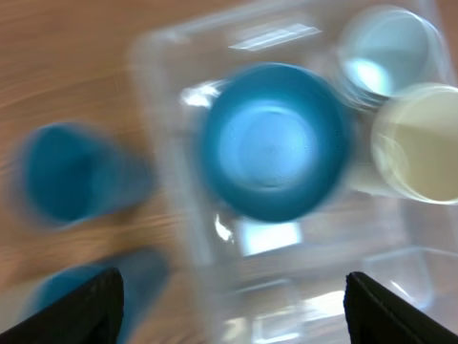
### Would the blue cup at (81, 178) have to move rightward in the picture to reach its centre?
Yes.

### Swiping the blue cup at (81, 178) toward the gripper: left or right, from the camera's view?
Right.

